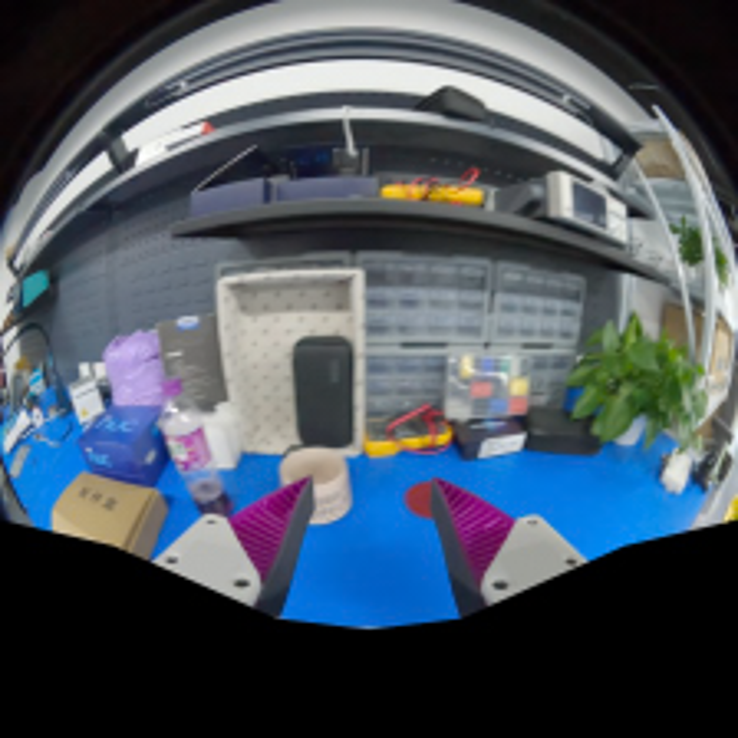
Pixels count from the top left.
estimated depth of the white cup near (327, 485): 36 cm
estimated depth of pixel (459, 462): 52 cm
estimated depth of the blue counter near (364, 545): 35 cm
estimated depth of pixel (574, 400): 74 cm
estimated depth of the purple bag near (140, 367): 48 cm
estimated depth of the black speaker-like box near (324, 390): 50 cm
Distance (the purple bag near (140, 367), pixel (472, 561)): 67 cm
nearer the camera, the white bottle near (222, 429) or pixel (403, 429): the white bottle near (222, 429)
